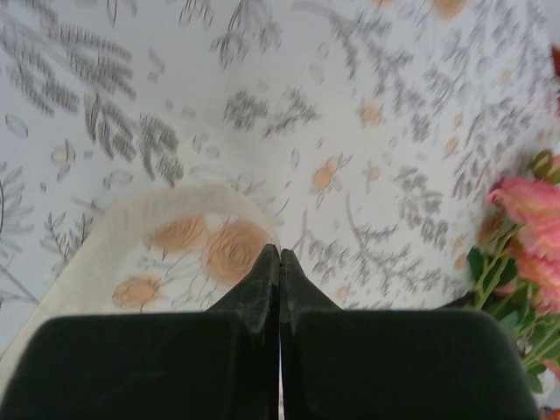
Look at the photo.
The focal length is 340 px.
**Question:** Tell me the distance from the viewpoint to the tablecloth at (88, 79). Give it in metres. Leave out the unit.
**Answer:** 0.130

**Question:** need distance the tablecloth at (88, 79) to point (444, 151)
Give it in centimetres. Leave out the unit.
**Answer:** 23.2

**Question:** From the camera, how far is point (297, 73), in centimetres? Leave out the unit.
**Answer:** 17.2

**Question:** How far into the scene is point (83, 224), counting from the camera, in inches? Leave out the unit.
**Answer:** 5.8

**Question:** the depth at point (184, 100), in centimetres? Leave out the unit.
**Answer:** 15.0

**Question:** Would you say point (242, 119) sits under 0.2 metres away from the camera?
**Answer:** yes

